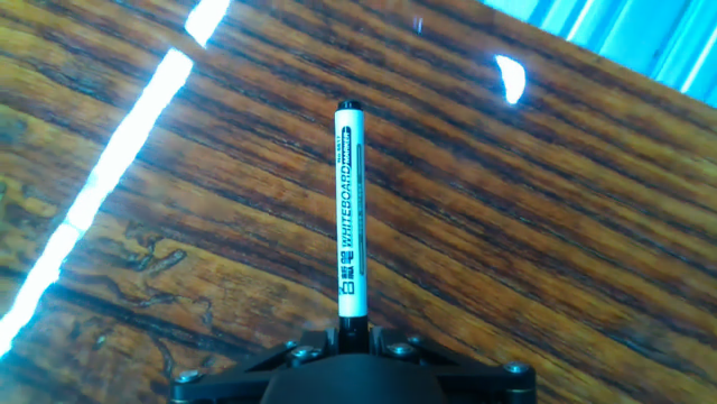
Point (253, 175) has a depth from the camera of 0.30 m.
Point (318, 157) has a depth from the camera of 0.30 m.
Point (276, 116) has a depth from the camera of 0.30 m.
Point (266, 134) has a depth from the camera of 0.30 m.
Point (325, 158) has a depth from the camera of 0.30 m.
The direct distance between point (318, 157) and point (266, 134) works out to 0.03 m.
